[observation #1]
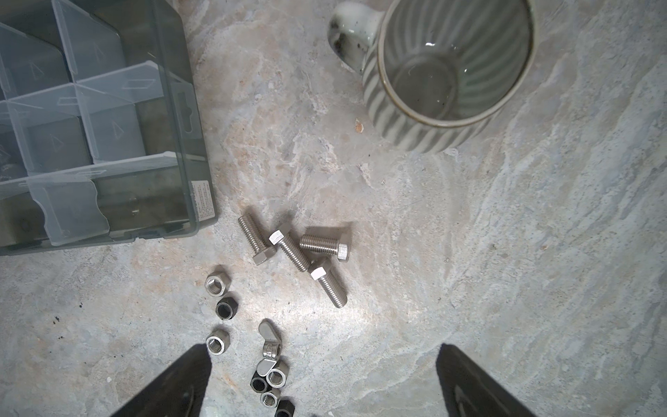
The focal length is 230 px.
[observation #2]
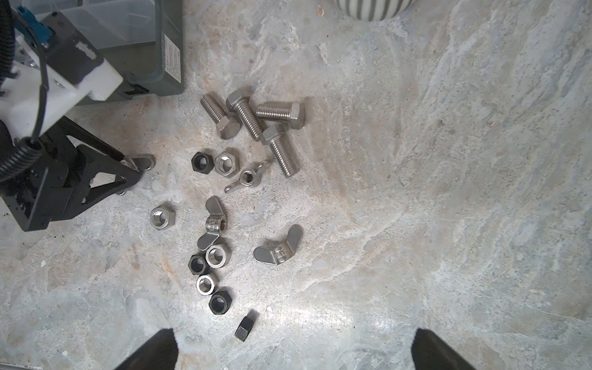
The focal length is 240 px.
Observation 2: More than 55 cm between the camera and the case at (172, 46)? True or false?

false

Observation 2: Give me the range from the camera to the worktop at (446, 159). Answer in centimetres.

~24.1 cm

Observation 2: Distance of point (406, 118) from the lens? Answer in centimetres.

~25.0 cm

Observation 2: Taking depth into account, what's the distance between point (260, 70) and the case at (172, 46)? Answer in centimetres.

~9.3 cm

